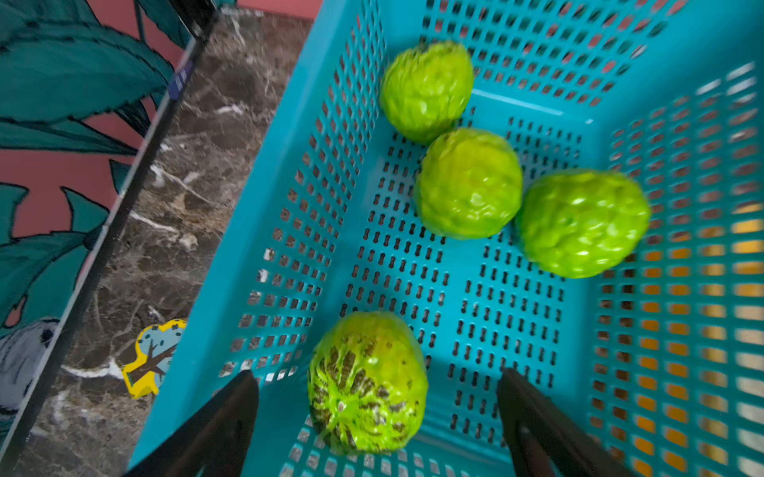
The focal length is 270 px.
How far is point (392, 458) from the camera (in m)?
0.17
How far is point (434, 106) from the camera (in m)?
0.18
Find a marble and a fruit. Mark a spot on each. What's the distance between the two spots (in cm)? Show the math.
Marble: at (86, 431), depth: about 19.4 cm
Fruit: at (367, 376), depth: about 13.9 cm
Gap across the image: about 21.6 cm
Depth gap = 19.4 - 13.9 = 5.5 cm
Straight-line distance = sqrt(gap across the image^2 + depth gap^2) = sqrt(21.6^2 + 5.5^2) = 22.3 cm
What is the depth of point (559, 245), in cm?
16.6
